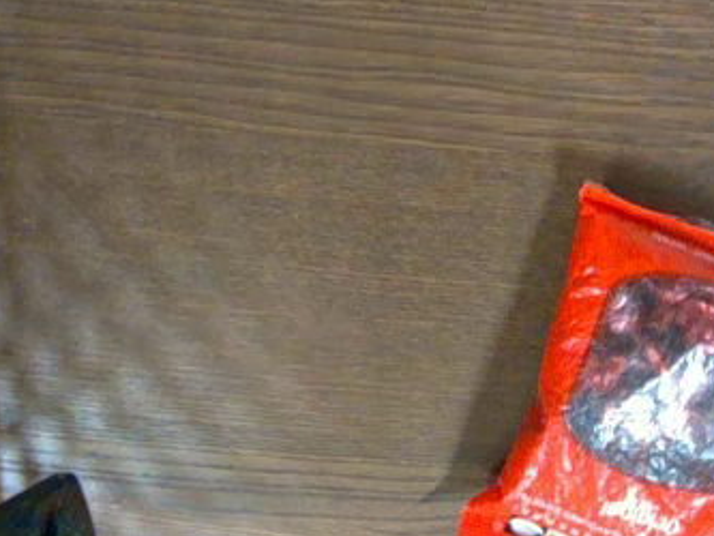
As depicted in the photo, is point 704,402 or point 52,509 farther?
point 704,402

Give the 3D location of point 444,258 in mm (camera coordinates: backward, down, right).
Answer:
(-281, -4, 36)

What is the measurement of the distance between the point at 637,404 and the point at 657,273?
48mm

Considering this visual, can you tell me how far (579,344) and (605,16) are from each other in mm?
123

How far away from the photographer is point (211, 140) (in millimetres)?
292

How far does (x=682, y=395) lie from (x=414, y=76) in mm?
156

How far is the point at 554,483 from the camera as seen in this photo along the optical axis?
260mm

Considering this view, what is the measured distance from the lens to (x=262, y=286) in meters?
0.30

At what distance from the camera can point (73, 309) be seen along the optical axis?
1.055 ft

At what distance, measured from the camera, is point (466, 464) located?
0.30m

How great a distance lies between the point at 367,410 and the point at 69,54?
192mm

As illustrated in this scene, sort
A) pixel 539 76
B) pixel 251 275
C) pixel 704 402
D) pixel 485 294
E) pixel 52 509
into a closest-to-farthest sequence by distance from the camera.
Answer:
pixel 52 509, pixel 704 402, pixel 539 76, pixel 485 294, pixel 251 275

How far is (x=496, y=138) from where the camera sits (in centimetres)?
26.7

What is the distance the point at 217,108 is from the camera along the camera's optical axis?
0.29 metres

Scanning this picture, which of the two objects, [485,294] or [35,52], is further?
[35,52]

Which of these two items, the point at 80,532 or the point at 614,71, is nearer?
the point at 80,532

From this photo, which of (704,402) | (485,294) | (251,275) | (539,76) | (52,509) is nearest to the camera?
(52,509)

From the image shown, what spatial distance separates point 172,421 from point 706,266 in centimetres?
23.3

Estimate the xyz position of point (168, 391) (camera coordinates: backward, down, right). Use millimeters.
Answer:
(-319, 54, -82)

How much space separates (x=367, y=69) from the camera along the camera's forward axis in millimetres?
273

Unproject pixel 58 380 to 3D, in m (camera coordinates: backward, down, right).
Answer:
(-0.330, 0.051, -0.133)

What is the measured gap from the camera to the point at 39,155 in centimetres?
31.0

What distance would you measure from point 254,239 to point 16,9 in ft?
0.44
